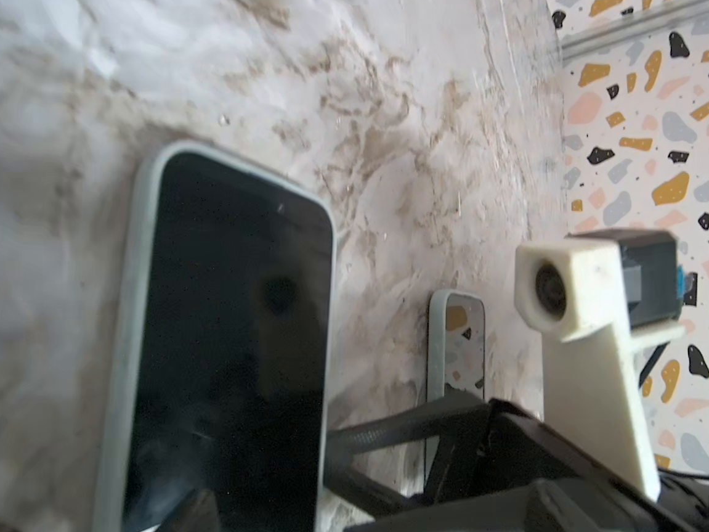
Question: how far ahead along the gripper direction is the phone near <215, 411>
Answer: roughly 0.028 meters

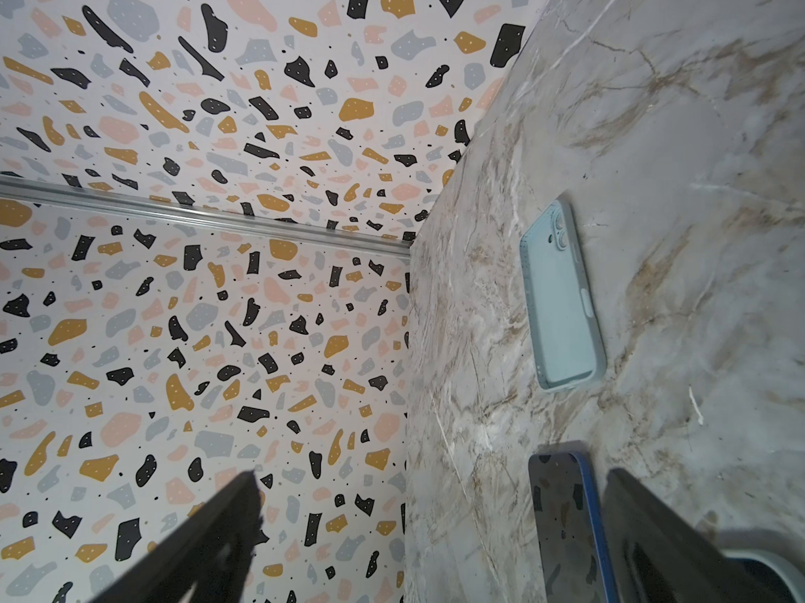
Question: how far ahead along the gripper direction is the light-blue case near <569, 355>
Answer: roughly 0.169 meters

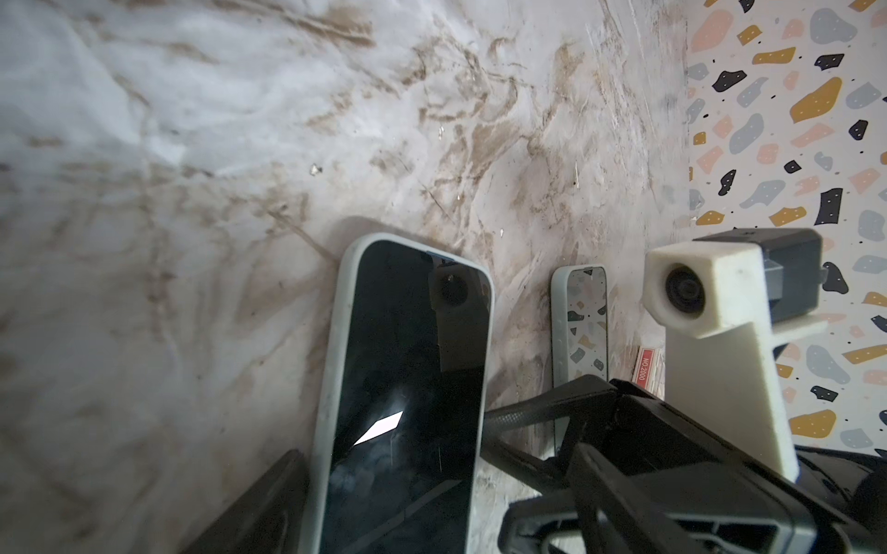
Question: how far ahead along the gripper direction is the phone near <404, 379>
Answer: roughly 0.023 meters

